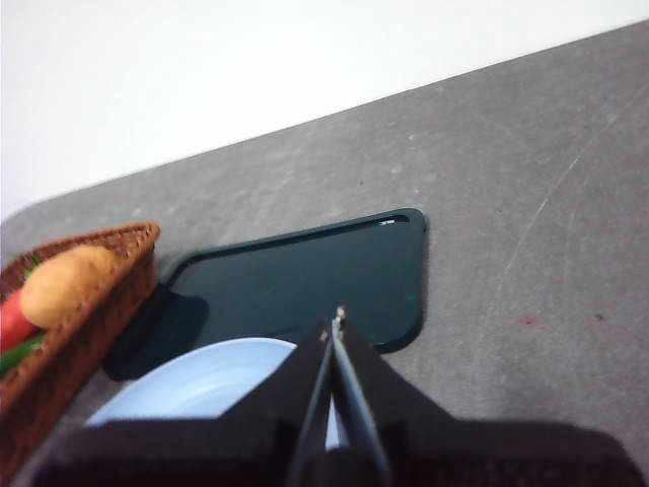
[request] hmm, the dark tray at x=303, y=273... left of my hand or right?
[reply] left
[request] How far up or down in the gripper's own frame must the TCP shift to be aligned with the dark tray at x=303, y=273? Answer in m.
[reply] down 0.097
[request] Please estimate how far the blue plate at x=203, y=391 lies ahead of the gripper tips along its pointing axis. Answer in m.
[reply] 0.148
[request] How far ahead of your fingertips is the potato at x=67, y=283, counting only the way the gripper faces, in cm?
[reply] 25.4
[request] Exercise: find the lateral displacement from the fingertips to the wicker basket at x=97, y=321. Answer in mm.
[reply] left 189
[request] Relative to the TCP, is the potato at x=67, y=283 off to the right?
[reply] No
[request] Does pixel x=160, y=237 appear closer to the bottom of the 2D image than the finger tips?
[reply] No
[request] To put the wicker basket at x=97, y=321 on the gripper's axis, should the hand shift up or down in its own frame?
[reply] down
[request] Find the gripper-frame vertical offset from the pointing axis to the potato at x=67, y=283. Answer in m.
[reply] down 0.111
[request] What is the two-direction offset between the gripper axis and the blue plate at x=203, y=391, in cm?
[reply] left 9.1 and down 14.2
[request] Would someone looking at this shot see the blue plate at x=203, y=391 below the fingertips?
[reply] Yes
